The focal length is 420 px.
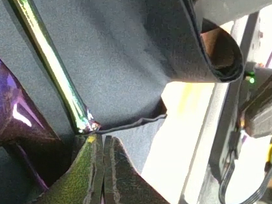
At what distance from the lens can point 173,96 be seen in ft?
0.841

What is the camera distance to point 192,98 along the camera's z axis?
0.982ft

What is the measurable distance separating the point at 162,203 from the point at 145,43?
99 millimetres

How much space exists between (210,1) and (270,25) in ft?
1.320

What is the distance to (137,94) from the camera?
0.634 feet

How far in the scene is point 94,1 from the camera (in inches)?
5.66

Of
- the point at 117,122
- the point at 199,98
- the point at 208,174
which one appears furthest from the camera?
the point at 208,174

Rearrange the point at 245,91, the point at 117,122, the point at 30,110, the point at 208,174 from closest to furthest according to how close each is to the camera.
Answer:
1. the point at 30,110
2. the point at 117,122
3. the point at 208,174
4. the point at 245,91

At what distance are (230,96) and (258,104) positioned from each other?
286mm

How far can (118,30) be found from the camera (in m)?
0.162

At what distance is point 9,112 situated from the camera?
0.360 ft

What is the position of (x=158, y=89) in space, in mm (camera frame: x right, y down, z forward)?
(11, -6, 215)

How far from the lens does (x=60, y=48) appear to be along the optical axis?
130 mm

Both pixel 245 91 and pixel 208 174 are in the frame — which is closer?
pixel 208 174

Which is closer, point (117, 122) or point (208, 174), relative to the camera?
point (117, 122)

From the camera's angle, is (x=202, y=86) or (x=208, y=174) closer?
(x=202, y=86)

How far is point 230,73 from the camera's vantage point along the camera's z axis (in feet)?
0.609

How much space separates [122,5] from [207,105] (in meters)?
0.205

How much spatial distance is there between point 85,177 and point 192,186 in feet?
0.846

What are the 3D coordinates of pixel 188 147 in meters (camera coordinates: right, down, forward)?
(0.038, 0.033, 0.315)

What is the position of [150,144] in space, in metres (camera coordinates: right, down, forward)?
(0.007, 0.022, 0.222)

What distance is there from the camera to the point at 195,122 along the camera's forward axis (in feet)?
1.048

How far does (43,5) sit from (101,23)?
3.5 cm
